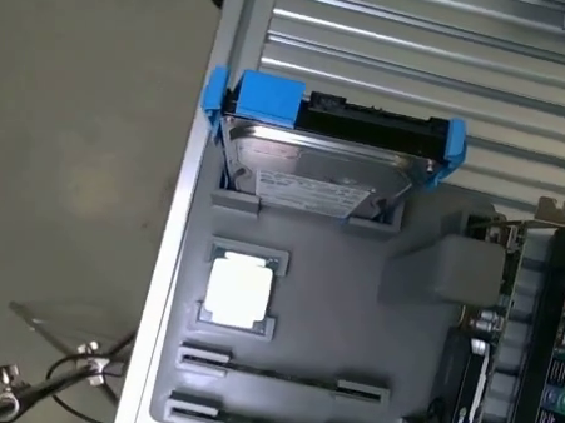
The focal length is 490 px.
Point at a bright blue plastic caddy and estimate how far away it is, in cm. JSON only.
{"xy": [263, 94], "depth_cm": 20.6}
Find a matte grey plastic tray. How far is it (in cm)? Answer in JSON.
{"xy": [355, 319], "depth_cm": 35.3}
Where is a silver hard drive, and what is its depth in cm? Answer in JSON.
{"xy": [318, 175], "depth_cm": 24.9}
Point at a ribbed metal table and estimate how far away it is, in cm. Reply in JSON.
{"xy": [455, 44], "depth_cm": 37.4}
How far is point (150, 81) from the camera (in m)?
1.26
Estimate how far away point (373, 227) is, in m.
0.32
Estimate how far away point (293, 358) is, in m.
0.35
